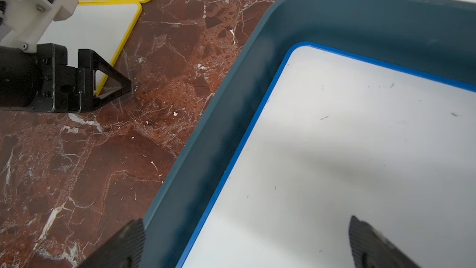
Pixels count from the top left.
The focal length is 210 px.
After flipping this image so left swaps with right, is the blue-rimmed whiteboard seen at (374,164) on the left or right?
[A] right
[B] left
[B]
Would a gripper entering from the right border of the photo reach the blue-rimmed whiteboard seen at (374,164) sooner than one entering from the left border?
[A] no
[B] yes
[B]
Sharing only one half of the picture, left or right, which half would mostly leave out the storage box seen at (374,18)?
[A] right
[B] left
[B]
